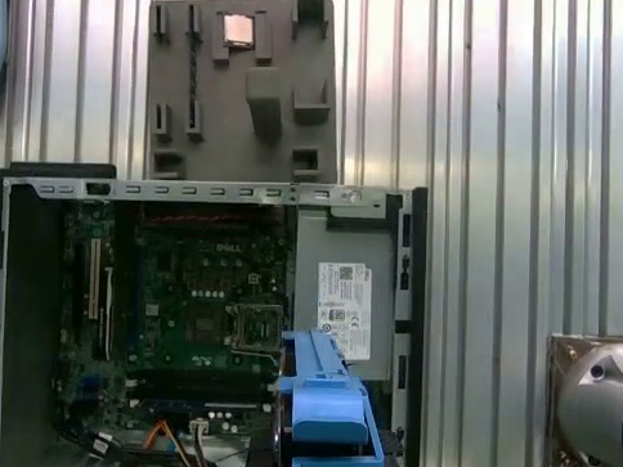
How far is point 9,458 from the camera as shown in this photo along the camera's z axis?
1.326ft

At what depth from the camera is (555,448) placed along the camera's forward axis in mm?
565

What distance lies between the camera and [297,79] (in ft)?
1.887

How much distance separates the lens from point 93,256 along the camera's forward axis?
20.99 inches

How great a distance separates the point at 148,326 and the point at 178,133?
214 mm

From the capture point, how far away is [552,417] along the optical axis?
0.568 metres

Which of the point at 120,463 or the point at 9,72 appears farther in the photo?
the point at 9,72

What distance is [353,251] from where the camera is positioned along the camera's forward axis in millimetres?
416

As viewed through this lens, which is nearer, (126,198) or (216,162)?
(126,198)

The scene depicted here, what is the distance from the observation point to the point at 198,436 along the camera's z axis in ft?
1.647

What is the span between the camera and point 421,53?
598 mm

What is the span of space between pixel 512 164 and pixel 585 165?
8.3 centimetres

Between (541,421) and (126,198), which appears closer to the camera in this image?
(126,198)

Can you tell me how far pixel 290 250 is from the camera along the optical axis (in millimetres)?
556

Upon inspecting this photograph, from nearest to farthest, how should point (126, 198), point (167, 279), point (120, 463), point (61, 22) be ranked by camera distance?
point (126, 198) → point (120, 463) → point (167, 279) → point (61, 22)

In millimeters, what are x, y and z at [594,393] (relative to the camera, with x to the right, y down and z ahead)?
(289, 164, 526)

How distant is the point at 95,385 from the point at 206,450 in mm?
138

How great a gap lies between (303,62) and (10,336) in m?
0.403

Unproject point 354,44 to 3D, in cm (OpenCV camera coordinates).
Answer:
(4.9, -21.5, 59.5)

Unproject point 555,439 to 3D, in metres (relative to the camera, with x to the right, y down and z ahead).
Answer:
(0.270, 0.229, 0.565)

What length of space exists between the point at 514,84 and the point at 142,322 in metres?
0.495

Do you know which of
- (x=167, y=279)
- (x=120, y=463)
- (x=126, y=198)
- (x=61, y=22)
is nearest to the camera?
(x=126, y=198)

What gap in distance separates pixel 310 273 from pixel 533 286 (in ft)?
1.002
